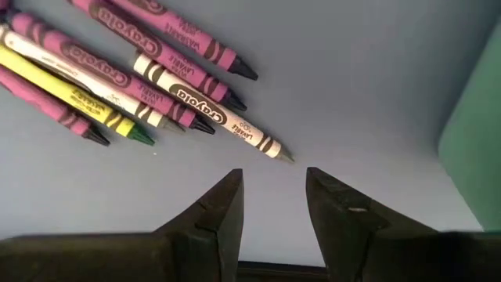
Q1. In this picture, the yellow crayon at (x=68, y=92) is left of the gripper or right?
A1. Left

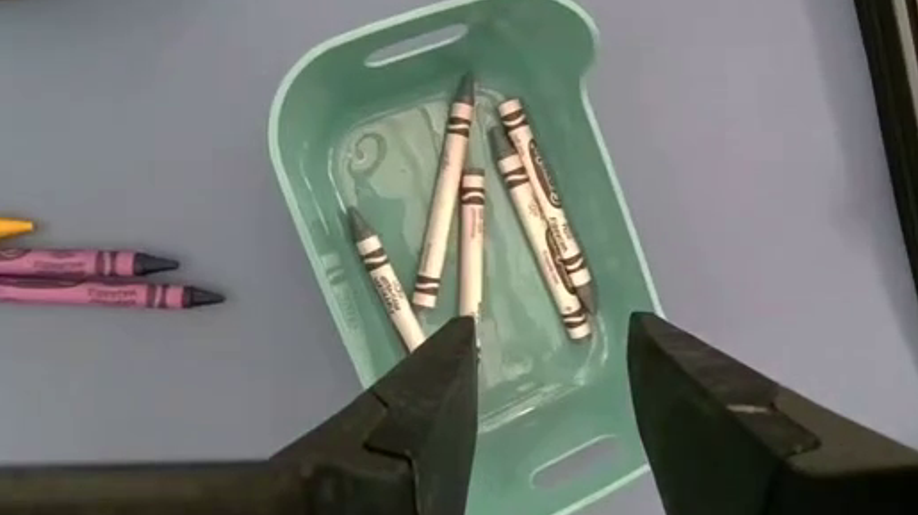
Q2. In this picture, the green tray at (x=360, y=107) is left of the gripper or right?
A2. Left

